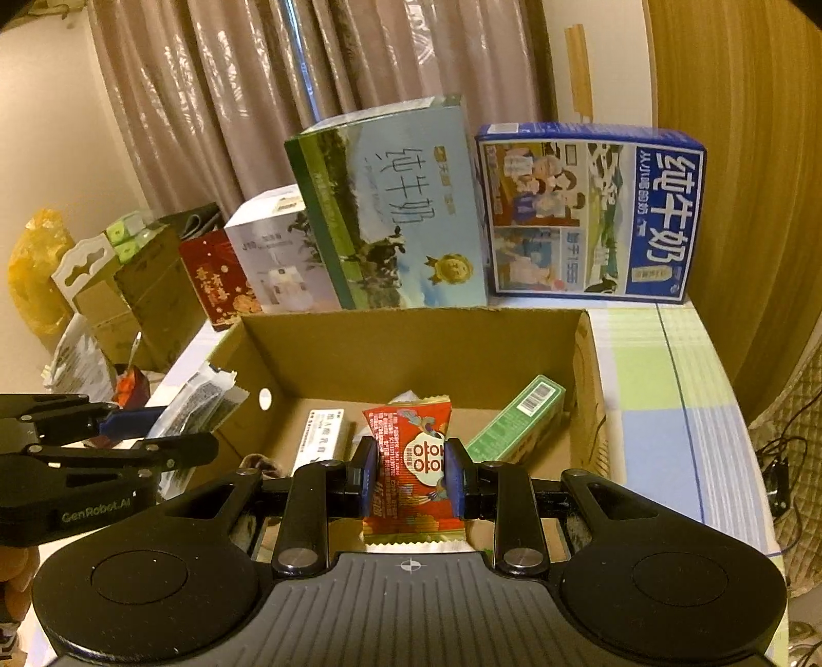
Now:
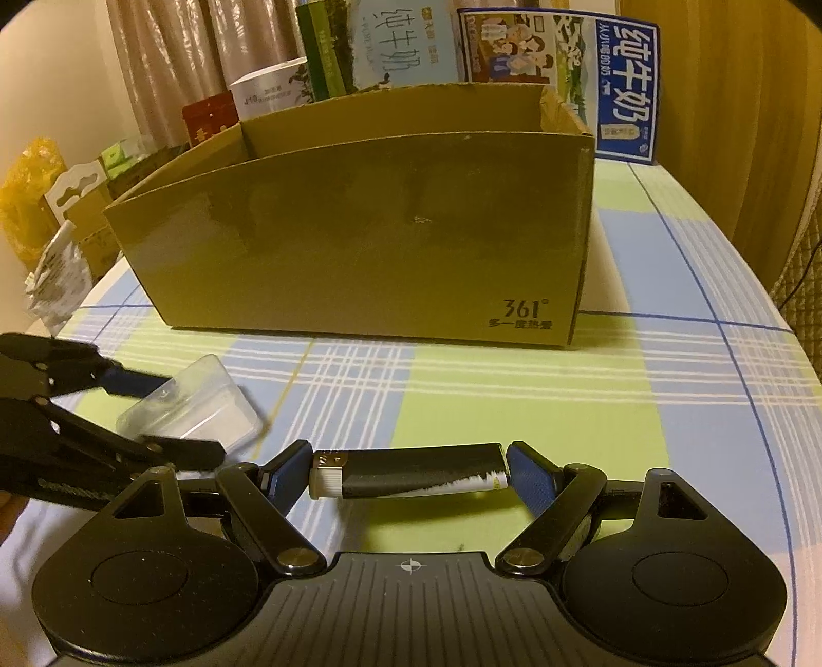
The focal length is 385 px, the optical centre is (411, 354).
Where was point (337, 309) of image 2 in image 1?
hidden
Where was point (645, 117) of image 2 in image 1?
[680, 257]
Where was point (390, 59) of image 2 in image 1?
[400, 210]
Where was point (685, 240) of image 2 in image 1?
[703, 448]
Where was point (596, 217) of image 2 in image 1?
[619, 427]
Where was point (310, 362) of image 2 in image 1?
hidden
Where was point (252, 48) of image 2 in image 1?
[252, 112]
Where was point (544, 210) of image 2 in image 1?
hidden
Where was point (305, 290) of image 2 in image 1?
hidden
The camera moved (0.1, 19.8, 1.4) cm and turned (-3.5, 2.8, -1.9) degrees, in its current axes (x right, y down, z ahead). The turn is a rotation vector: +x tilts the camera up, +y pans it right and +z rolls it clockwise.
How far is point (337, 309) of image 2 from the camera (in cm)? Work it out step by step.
Match in image 1: hidden, so can't triangulate
Depth ≈ 24.1 cm
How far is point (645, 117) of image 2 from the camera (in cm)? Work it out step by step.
Match in image 1: (680, 257)
Lens distortion: too large to triangulate
Depth ≈ 39.1 cm
